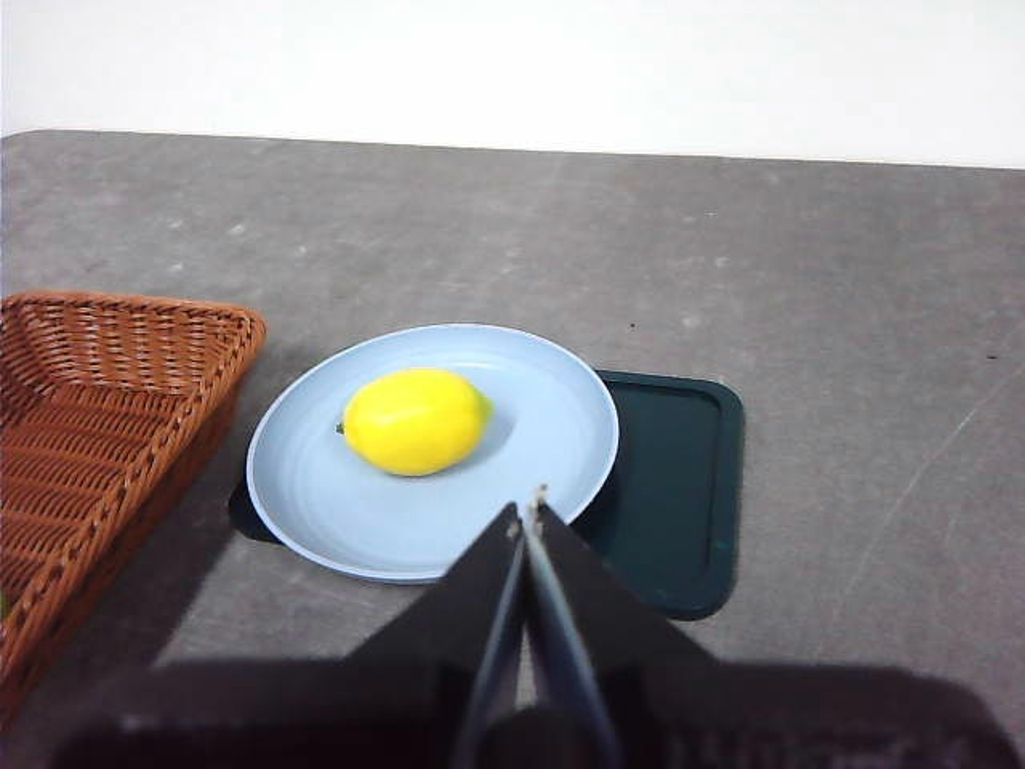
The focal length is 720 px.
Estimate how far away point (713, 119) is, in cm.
69.9
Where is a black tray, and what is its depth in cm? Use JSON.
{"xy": [660, 521], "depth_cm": 36.9}
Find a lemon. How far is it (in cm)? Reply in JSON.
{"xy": [418, 420], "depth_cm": 36.3}
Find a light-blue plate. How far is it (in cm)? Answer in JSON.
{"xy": [364, 521], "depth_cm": 37.3}
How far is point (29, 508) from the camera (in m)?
0.397
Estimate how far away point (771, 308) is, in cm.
51.5
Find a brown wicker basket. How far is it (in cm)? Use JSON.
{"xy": [119, 385], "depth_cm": 47.1}
